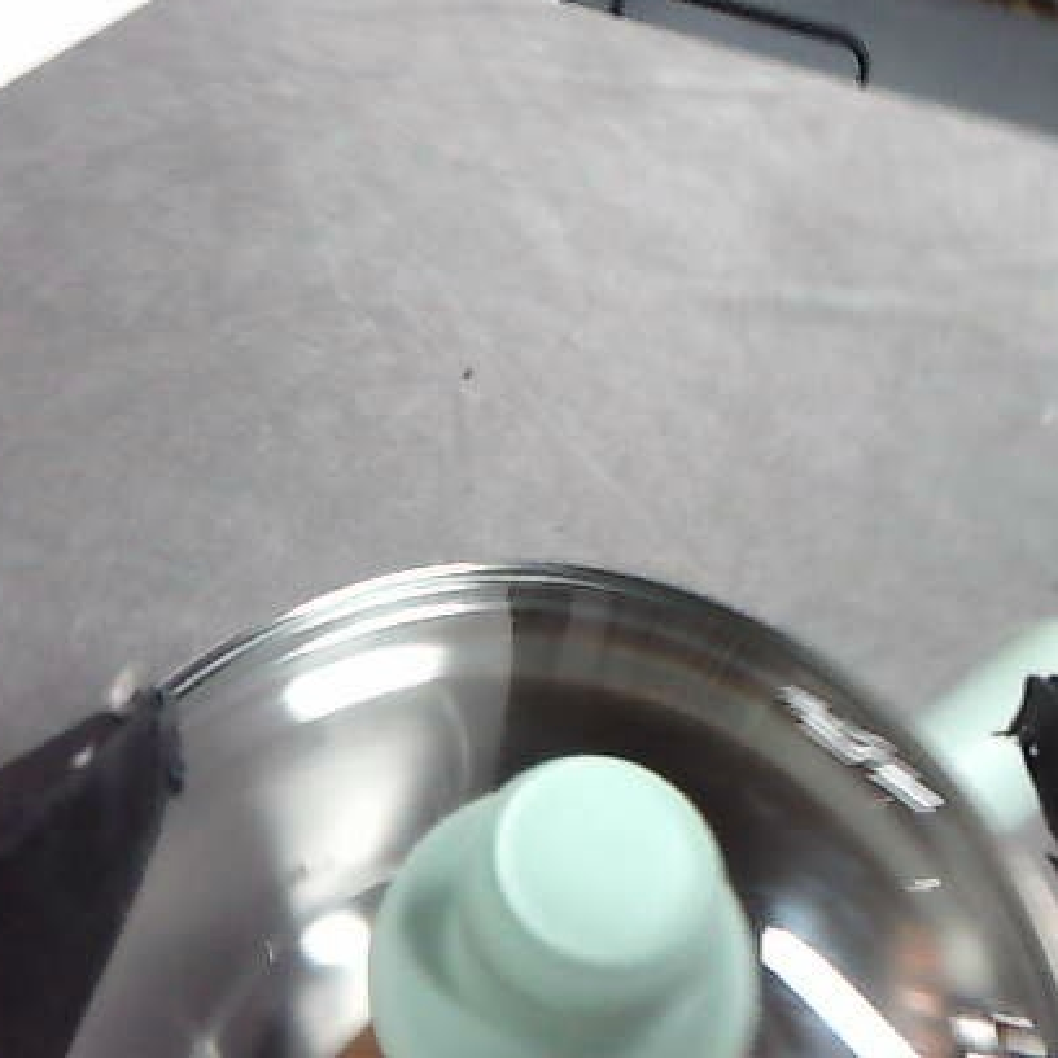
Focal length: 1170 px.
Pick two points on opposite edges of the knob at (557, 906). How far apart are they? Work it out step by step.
Actual span ≈ 4.7 cm
Endpoints: (379, 906), (742, 906)
Span in pixels = 742 − 379 = 363 px
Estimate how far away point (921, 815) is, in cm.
19.3
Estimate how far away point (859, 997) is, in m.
0.179
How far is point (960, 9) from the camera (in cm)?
304.1
